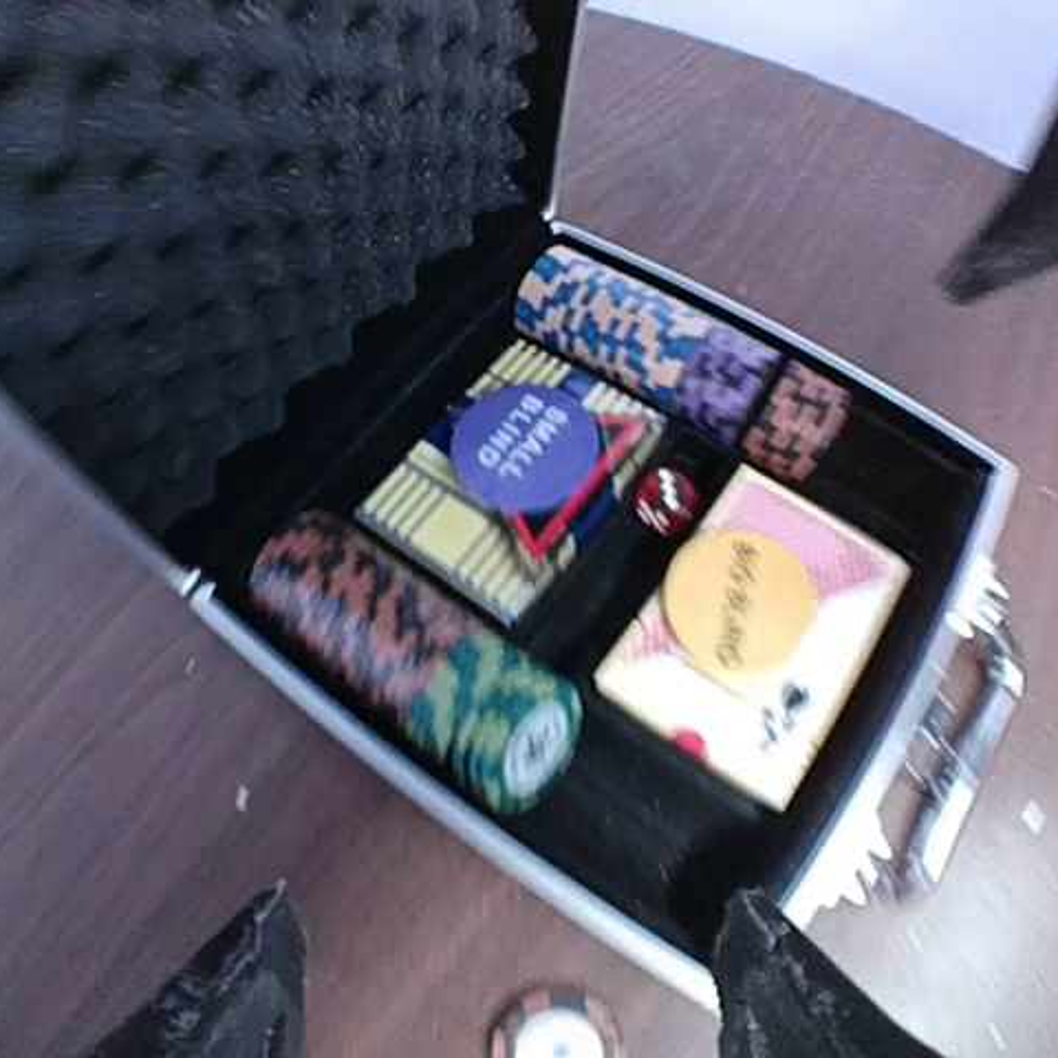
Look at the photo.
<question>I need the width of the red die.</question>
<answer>approximately 2.0 cm</answer>
